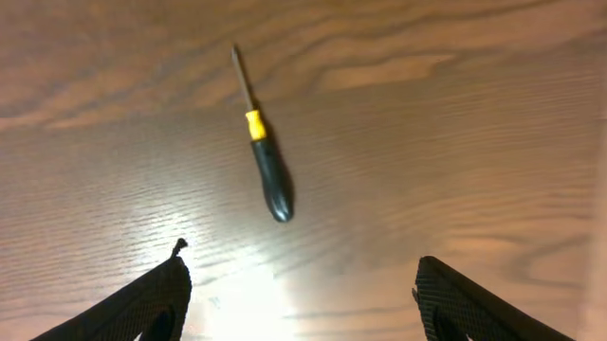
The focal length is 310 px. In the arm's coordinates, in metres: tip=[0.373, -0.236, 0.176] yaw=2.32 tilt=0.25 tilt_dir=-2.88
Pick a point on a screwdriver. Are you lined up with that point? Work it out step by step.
Screwdriver: at (275, 176)
Spot straight below the gripper: (277, 170)
Gap right in the image: about -0.002 m
Gap up in the image: about -0.005 m
Image right, in the arm's axes = (cos(yaw), sin(yaw)) = (cos(2.32), sin(2.32)) = (-0.681, 0.732)
Image up, in the arm's axes = (-sin(yaw), cos(yaw)) = (-0.732, -0.681)
Move = gap right * image right + gap up * image up = -0.002 * (-0.681, 0.732) + (-0.005) * (-0.732, -0.681) = (0.005, 0.002) m
Goal = tip + move = (0.373, -0.236) + (0.005, 0.002) = (0.378, -0.234) m
Length of the move = sqrt(0.005^2 + 0.002^2) = 0.005 m
Lined up (within 0.02 m)? 0.005 < 0.02, so yes
